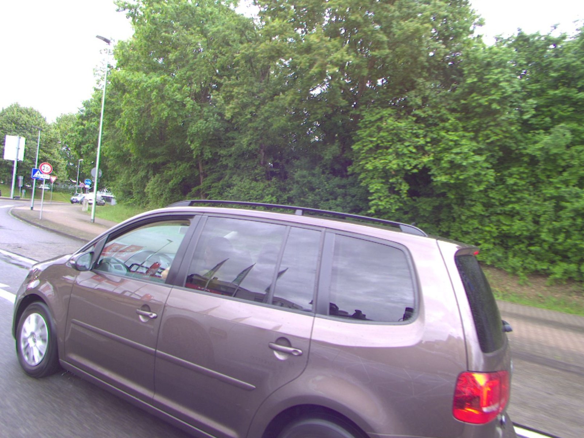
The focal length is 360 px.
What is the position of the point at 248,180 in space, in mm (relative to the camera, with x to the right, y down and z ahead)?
(-2554, -2164, 21052)

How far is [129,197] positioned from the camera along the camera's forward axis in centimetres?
3045

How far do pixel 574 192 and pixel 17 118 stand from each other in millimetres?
72605

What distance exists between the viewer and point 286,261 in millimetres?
3158

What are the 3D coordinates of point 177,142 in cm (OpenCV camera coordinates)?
(-723, -463, 2284)

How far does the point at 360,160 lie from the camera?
14667mm

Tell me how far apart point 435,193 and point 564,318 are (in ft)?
21.0

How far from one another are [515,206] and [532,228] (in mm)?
851

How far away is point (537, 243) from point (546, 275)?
1.16 meters

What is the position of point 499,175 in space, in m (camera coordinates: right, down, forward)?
(7.65, -1.54, 13.48)

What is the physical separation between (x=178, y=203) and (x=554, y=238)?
2271 cm

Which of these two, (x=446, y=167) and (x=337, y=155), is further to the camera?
(x=337, y=155)

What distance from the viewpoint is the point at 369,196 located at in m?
15.2

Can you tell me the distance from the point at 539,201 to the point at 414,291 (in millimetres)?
12260

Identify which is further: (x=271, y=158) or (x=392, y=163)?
(x=271, y=158)

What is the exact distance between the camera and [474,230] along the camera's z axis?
44.0 feet

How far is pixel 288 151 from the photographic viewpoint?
69.6 feet

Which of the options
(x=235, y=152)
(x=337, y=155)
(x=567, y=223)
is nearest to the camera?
(x=567, y=223)

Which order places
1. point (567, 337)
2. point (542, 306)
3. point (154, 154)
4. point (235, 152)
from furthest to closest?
point (154, 154) > point (235, 152) > point (542, 306) > point (567, 337)

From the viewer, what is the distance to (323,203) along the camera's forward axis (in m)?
16.2

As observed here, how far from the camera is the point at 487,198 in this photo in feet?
43.6

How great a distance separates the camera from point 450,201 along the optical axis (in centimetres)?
1353

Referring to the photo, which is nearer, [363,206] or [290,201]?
[363,206]
